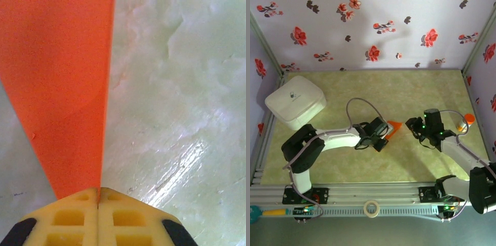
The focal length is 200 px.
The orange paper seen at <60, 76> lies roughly 6 centimetres from the fingertips.
